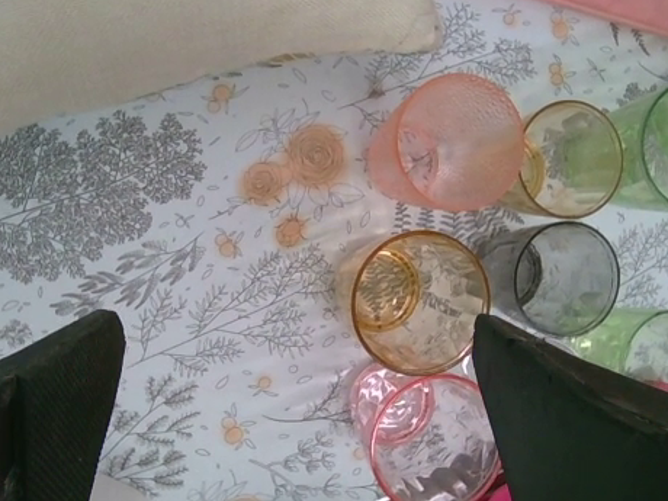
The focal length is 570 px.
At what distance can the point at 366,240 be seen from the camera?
0.41m

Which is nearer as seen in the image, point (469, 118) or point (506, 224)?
point (469, 118)

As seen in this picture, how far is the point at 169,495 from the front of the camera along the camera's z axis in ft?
1.27

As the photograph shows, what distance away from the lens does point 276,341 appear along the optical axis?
1.316 feet

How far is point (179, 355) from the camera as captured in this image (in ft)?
1.26

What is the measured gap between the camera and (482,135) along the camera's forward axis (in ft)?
1.21

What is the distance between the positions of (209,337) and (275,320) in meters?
0.05

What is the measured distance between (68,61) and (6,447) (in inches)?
9.01

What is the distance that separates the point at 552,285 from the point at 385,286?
123mm

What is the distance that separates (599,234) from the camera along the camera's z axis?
367mm

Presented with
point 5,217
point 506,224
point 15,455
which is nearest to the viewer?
point 15,455

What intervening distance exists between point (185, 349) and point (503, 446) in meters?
0.29

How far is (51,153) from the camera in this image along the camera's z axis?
0.36 meters

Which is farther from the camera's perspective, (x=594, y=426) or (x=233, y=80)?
(x=233, y=80)

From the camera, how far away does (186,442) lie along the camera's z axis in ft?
1.28

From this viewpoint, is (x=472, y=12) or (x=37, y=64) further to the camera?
(x=472, y=12)

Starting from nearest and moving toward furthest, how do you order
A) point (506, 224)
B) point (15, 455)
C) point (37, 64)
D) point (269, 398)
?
point (15, 455) < point (37, 64) < point (269, 398) < point (506, 224)

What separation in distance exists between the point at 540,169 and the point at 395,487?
0.26 meters

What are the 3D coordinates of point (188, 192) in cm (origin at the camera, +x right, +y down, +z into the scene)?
(-10.0, -4.0, 38.3)

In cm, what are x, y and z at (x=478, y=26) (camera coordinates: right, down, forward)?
(10.6, -16.5, 42.8)

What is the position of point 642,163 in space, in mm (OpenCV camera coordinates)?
(187, -53, 359)

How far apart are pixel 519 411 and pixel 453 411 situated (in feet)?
1.08

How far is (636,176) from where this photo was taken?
365mm
